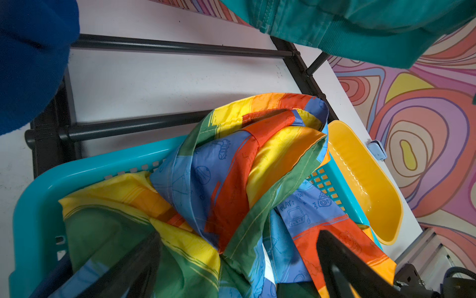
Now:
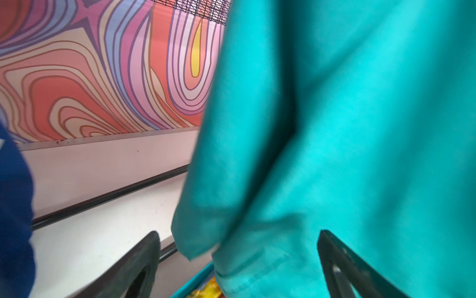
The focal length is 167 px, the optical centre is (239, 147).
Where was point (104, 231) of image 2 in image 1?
[145, 80]
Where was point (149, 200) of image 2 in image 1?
[190, 70]
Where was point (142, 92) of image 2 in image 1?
out of view
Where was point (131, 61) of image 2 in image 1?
out of view
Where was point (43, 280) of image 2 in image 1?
[88, 98]
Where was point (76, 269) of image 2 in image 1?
[118, 101]
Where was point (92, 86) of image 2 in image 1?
out of view
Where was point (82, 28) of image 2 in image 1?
out of view
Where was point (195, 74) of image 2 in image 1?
out of view
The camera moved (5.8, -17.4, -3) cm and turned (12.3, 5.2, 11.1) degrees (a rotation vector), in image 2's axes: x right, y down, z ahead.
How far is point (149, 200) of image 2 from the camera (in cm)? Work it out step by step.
Same point in image 1: (190, 70)
Lens distortion: small, but non-square pixels can throw off triangulation
Depth by eye ≈ 40.7 cm
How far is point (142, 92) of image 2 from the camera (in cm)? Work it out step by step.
Same point in image 1: out of view, so can't triangulate
Depth by eye ≈ 46.8 cm
